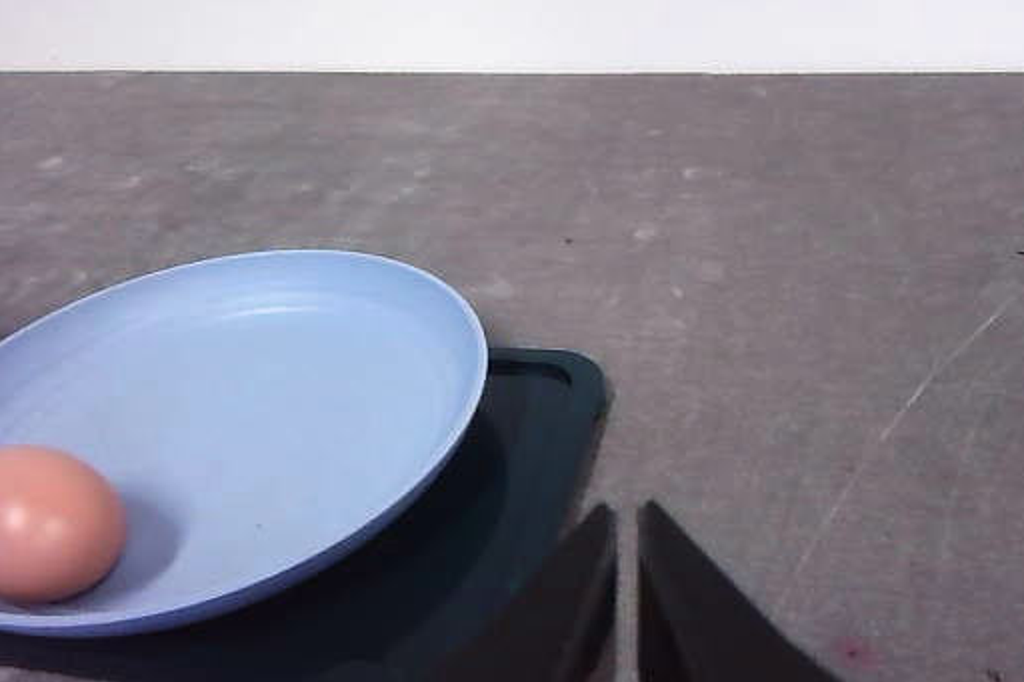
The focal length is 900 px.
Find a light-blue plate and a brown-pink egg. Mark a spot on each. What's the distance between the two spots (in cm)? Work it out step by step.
Light-blue plate: pixel (307, 399), depth ≈ 35.0 cm
Brown-pink egg: pixel (43, 523), depth ≈ 25.6 cm
Difference in the image plane ≈ 4.9 cm
Depth difference = 35.0 - 25.6 = 9.4 cm
Straight-line distance = sqrt(difference in the image plane^2 + depth difference^2) = sqrt(4.9^2 + 9.4^2) = 10.6 cm
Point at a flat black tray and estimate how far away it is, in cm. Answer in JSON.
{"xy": [505, 517], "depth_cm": 29.8}
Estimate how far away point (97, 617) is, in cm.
23.5
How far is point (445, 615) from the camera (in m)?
0.265
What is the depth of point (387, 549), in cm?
28.8
